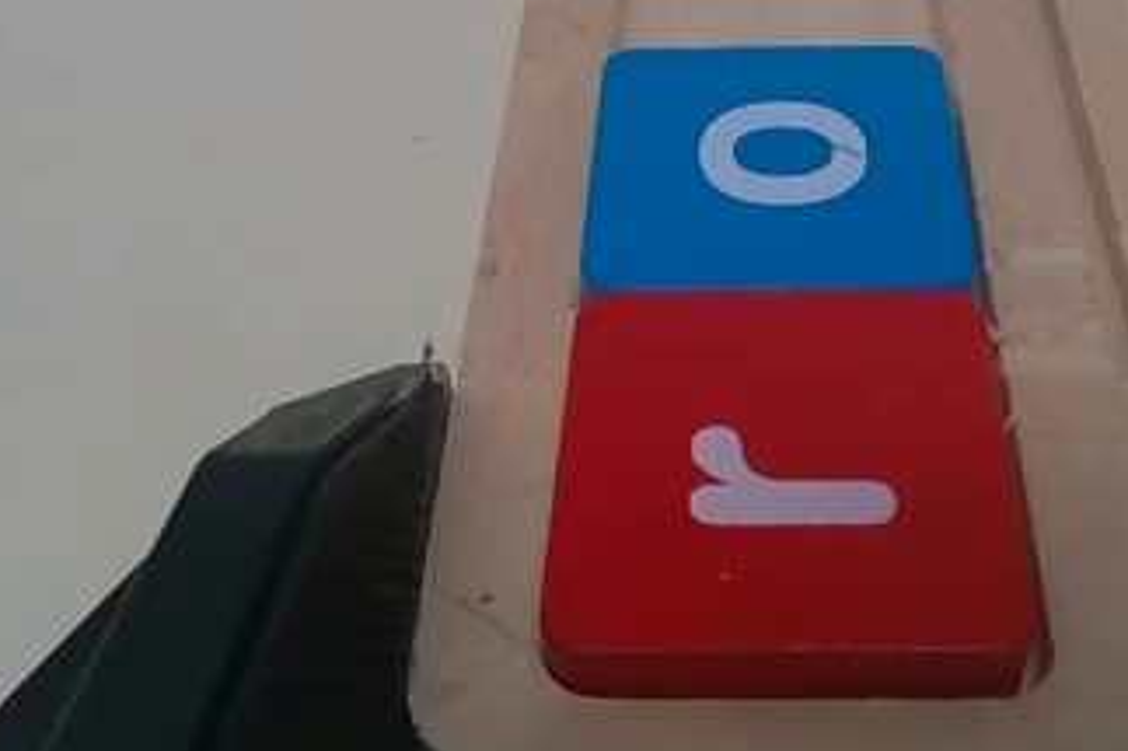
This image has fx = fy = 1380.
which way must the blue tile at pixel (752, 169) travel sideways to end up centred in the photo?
left
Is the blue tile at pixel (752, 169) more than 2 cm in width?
yep
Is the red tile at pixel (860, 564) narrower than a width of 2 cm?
nope
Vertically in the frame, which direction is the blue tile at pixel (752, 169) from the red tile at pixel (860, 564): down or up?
up
